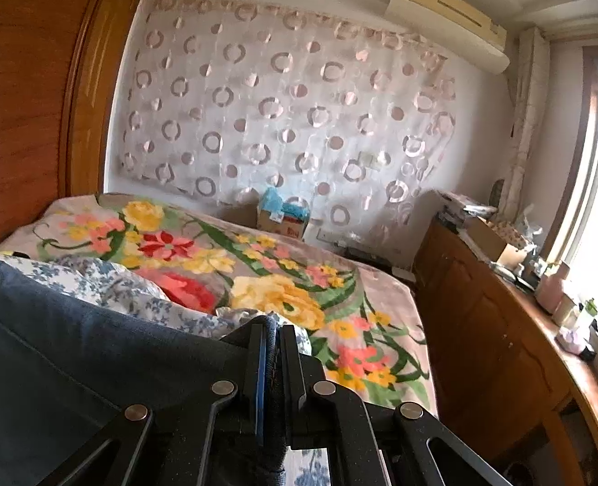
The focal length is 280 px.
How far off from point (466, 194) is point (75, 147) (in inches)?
93.52

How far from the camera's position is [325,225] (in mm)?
1916

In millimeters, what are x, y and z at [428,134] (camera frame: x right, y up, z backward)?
(883, 738, -1673)

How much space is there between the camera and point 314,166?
1818 millimetres

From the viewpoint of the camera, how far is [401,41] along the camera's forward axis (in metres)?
1.463

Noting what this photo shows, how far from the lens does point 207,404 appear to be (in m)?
0.064

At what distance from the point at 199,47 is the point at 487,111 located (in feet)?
6.723

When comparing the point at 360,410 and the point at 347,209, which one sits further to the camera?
the point at 347,209

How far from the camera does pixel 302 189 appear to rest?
1871 millimetres

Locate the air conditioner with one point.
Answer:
(447, 22)

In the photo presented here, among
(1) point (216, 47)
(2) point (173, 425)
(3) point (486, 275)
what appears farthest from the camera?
(1) point (216, 47)

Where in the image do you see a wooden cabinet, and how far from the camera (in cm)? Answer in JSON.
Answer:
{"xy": [501, 326], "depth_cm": 98.2}

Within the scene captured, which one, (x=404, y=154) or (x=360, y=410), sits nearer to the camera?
(x=360, y=410)

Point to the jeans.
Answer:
[24,340]

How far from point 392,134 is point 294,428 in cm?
190.1

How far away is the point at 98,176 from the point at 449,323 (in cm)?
258.8

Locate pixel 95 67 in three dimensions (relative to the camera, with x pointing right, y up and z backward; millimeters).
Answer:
(-1305, 1237, -1259)

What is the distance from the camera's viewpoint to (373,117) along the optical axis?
1665mm

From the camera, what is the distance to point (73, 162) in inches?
36.77

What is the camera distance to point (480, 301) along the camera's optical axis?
1.180 meters
